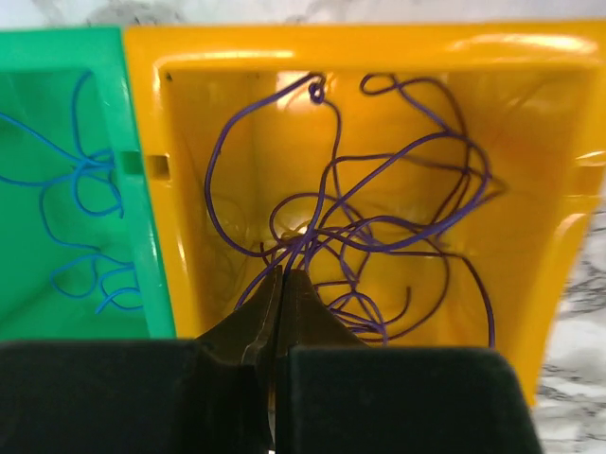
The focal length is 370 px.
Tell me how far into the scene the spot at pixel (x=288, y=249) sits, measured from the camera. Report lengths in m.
Around 0.188 m.
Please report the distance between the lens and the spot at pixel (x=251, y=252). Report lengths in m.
Around 0.173 m.
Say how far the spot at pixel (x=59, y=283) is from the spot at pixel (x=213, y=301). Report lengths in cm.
Around 13.2 cm.
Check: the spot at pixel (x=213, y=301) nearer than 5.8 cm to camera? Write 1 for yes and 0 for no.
0
